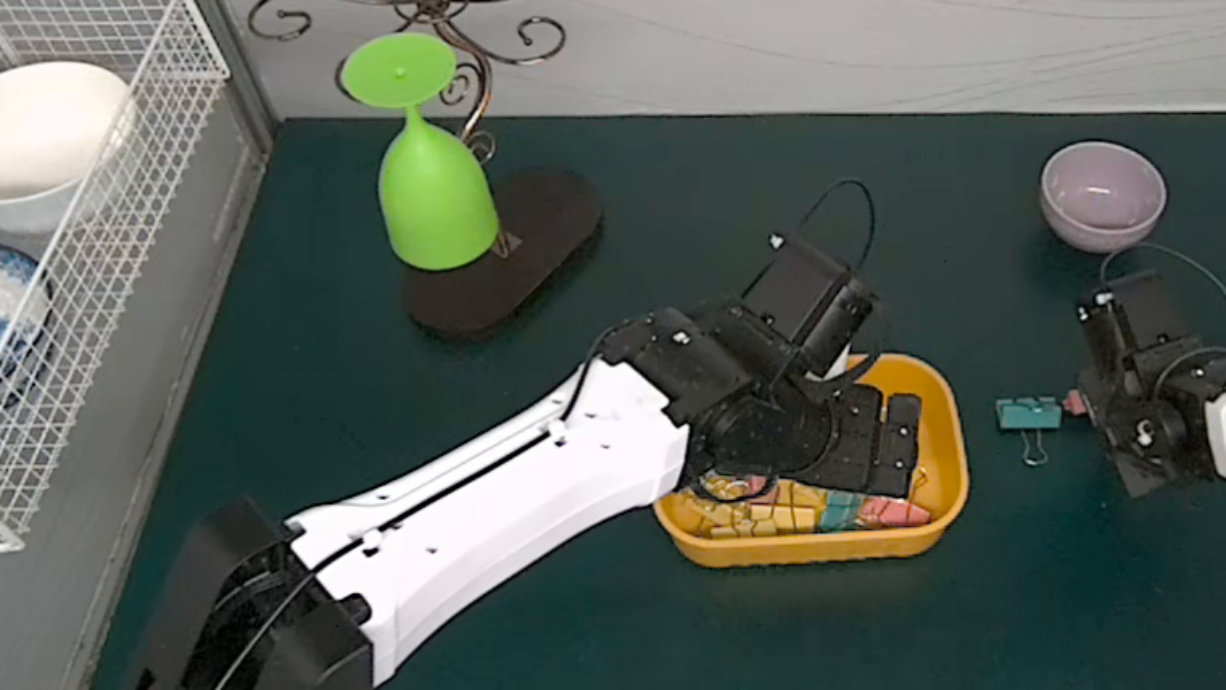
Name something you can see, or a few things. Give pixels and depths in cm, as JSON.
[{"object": "green plastic wine glass", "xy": [440, 210], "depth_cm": 87.0}, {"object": "black metal cup stand", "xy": [545, 220], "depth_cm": 113.9}, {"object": "purple ceramic bowl", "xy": [1101, 195], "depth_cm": 114.7}]
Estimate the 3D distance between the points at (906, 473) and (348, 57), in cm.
46.5
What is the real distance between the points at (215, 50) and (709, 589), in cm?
53.6
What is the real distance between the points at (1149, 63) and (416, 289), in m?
0.768
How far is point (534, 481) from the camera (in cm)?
52.5
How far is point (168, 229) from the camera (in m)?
0.741
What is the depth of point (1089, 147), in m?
1.151
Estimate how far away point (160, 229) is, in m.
0.734
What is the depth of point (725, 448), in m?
0.595
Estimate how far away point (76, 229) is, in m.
0.647
